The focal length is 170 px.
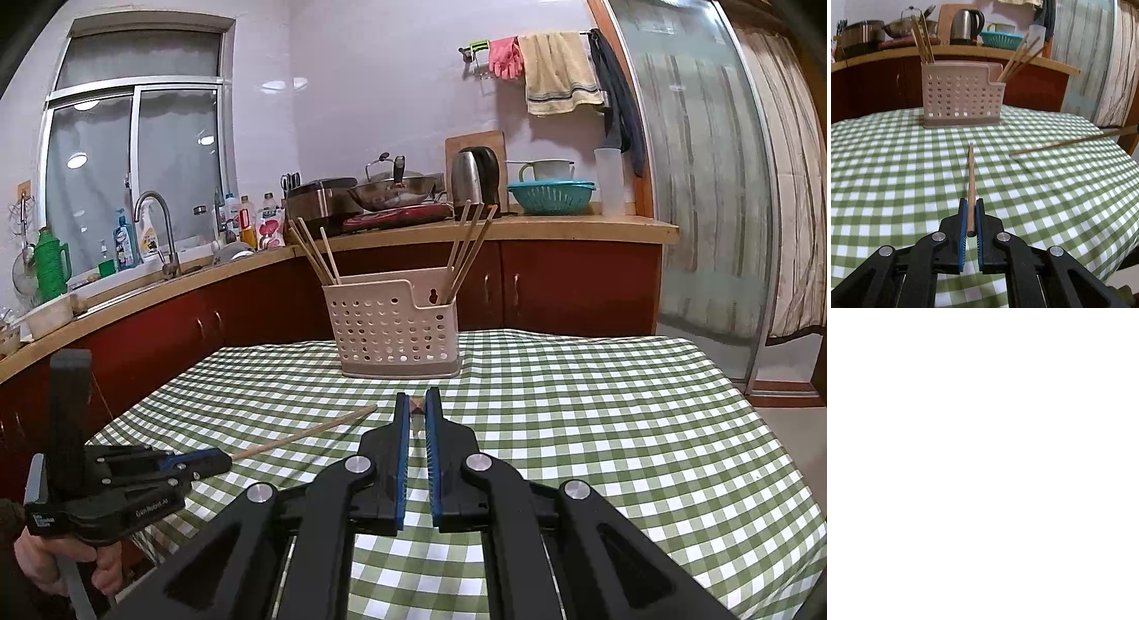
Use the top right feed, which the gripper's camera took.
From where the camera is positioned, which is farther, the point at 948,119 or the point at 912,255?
the point at 948,119

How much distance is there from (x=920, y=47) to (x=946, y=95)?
0.375 feet

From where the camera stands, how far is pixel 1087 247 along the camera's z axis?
6.54 inches

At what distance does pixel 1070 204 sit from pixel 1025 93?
59.1 centimetres

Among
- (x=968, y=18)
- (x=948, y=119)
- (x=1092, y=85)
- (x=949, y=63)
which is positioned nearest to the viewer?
(x=949, y=63)

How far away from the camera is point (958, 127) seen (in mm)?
377

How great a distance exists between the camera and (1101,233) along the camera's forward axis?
184 mm

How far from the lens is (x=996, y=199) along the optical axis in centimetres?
22.2

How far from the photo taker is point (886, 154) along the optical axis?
10.66 inches

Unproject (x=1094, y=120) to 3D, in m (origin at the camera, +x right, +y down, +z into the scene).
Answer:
(1.119, -0.347, 1.452)

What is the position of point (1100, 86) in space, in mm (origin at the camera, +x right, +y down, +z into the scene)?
(1165, -682, 1309)

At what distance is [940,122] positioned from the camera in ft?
1.187

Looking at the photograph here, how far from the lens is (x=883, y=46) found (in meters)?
0.632

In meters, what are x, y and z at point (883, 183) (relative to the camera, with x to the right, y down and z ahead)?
(-0.148, 0.043, 0.214)

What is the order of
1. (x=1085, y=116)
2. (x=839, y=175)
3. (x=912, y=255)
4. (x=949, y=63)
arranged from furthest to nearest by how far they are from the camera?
(x=1085, y=116), (x=949, y=63), (x=839, y=175), (x=912, y=255)

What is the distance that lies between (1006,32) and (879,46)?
2.384 feet

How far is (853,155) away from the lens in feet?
0.837

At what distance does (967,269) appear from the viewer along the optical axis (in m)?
0.140

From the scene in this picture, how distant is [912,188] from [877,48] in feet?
3.254

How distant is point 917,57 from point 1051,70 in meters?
0.573

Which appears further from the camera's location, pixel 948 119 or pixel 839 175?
pixel 948 119

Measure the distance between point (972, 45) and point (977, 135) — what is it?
660 mm

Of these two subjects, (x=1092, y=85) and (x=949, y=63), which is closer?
(x=949, y=63)
